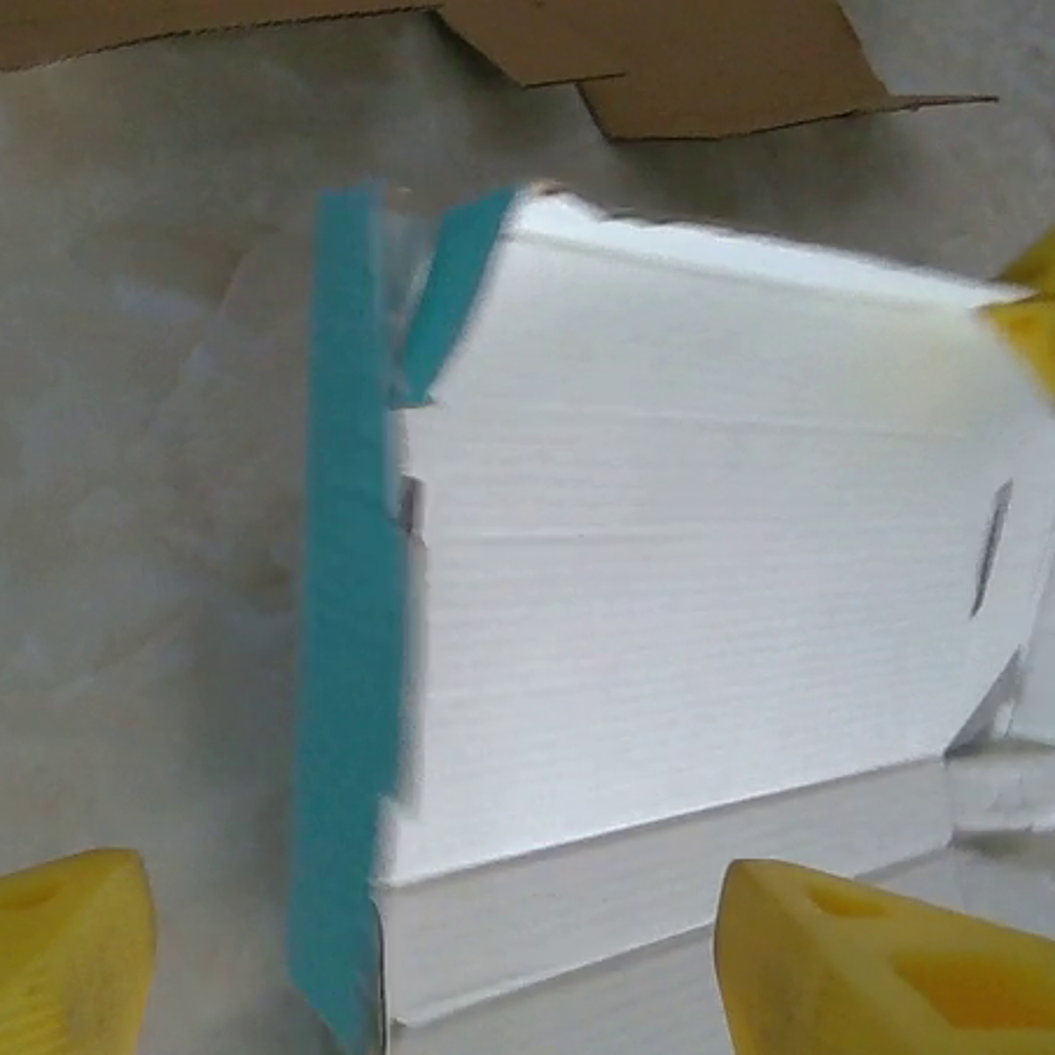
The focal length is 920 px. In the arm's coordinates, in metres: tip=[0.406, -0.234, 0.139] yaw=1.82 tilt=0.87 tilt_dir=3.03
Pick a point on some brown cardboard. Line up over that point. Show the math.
Brown cardboard: pixel (664, 68)
Where the gripper would land: (222, 895)
Error right in the image ≈ 0.131 m
Error up in the image ≈ 0.275 m
Image right, in the arm's axes = (cos(yaw), sin(yaw)) = (cos(1.82), sin(1.82)) = (-0.247, 0.969)
Image up, in the arm's axes = (-sin(yaw), cos(yaw)) = (-0.969, -0.247)
Move = error right × image right + error up × image up = 0.131 × (-0.247, 0.969) + 0.275 × (-0.969, -0.247) = (-0.299, 0.059) m
Goal = tip + move = (0.406, -0.234) + (-0.299, 0.059) = (0.107, -0.175) m
Distance to move = √((-0.299)² + 0.059²) = 0.305 m
Already lined up (within 0.02 m)? 0.305 ≥ 0.02, so no
